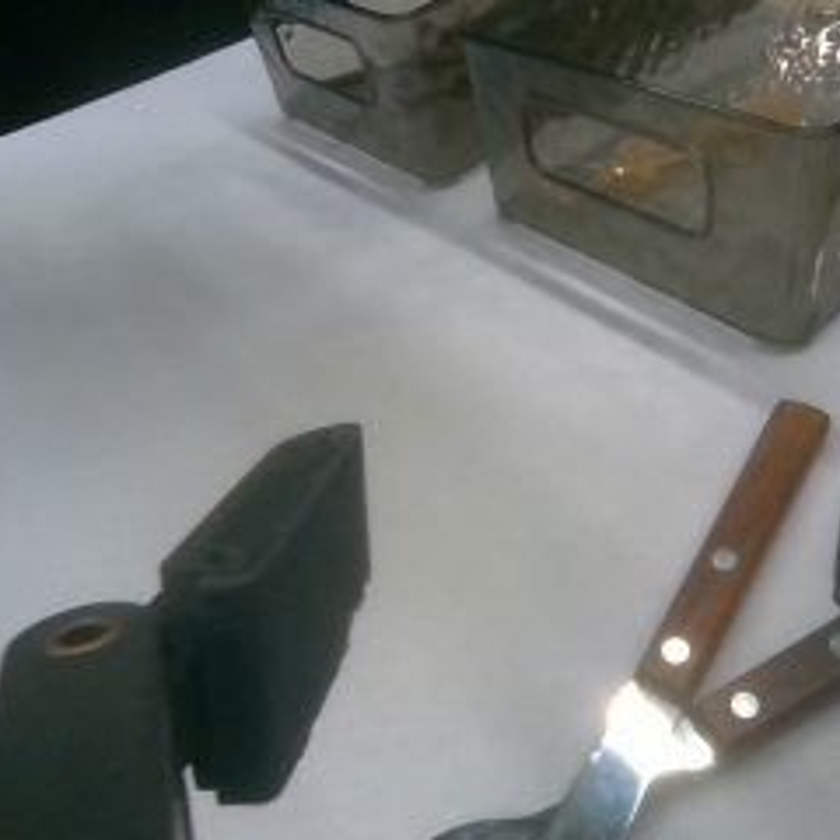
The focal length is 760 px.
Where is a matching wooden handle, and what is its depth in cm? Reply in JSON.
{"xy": [733, 551], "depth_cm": 18.9}
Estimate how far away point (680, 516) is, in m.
0.211
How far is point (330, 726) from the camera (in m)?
0.182
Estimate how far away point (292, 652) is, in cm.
7.2
